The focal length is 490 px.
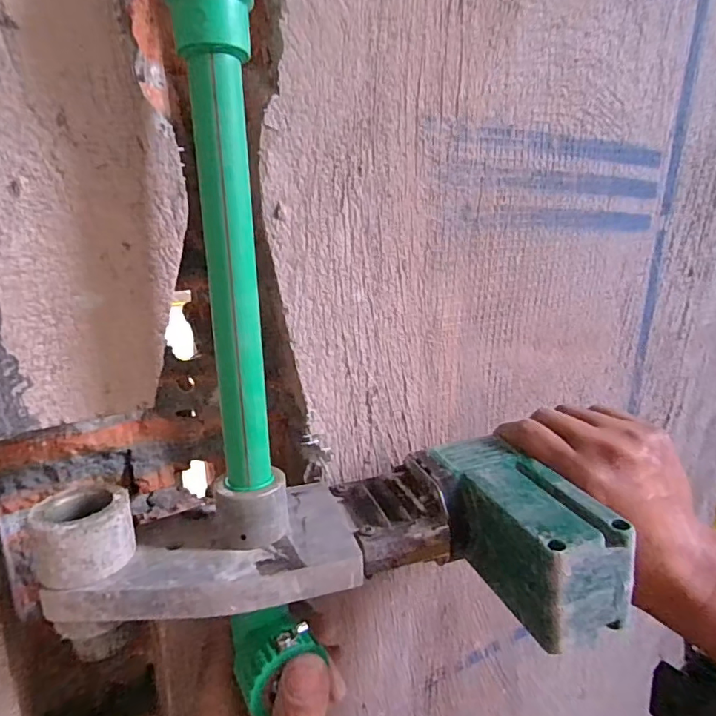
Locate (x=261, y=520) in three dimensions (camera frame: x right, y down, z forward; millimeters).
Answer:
(-44, 75, 227)

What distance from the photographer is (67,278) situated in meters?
0.211

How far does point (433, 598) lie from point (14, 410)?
306 millimetres

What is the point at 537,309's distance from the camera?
0.359 m

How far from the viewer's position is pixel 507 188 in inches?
12.47

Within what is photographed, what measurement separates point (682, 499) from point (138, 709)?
0.375 m

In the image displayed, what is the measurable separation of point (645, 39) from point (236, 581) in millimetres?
432

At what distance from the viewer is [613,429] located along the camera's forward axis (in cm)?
26.7

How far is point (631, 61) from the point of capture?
0.347 metres

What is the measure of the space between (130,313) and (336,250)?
109mm

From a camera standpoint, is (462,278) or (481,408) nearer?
(462,278)

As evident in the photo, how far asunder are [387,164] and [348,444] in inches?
6.46

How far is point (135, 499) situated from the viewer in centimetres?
29.1

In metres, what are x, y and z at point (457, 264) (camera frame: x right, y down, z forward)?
(0.063, -0.059, 0.313)

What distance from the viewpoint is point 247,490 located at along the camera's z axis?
227mm

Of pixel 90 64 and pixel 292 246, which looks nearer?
pixel 90 64

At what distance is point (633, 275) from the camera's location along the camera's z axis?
408 mm

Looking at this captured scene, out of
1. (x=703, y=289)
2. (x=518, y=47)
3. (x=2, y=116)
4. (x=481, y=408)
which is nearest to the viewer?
(x=2, y=116)

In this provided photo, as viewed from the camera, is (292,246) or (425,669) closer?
(292,246)

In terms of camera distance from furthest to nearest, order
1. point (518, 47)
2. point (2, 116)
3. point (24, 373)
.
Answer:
point (518, 47) → point (24, 373) → point (2, 116)

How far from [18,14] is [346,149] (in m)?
0.142

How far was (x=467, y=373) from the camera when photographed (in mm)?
340

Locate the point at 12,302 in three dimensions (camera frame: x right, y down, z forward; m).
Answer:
(-0.142, -0.023, 0.203)
